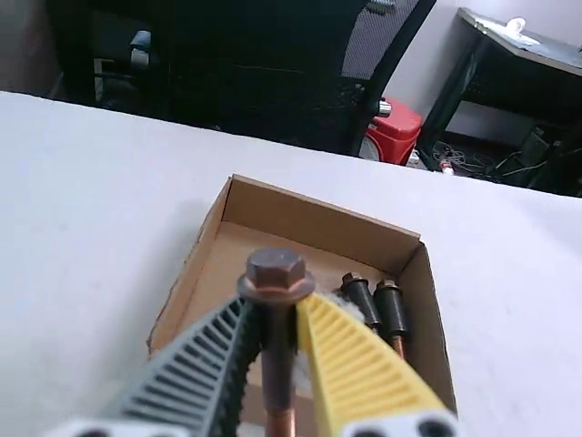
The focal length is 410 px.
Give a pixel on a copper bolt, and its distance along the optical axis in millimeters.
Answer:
[275,273], 113 millimeters

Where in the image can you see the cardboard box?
(310, 206)

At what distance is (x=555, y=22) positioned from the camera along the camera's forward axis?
5.977 ft

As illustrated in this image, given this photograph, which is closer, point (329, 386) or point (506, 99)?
point (329, 386)

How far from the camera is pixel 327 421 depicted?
80 millimetres

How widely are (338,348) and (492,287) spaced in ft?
1.185

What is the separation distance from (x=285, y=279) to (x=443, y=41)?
2.014 metres

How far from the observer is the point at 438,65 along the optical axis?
190.5cm

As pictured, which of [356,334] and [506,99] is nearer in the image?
[356,334]

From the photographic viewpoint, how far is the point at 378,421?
0.250 feet

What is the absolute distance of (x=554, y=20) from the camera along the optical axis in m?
1.815

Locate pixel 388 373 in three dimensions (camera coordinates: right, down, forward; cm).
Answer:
(2.3, 3.4, 8.9)

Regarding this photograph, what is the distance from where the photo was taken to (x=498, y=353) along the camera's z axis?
13.38 inches

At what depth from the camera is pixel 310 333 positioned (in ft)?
0.339

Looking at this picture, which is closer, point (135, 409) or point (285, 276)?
point (135, 409)

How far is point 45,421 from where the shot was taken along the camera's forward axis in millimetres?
230

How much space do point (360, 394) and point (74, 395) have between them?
0.221 m

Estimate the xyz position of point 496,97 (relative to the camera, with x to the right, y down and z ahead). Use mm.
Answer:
(971, -526, 1890)
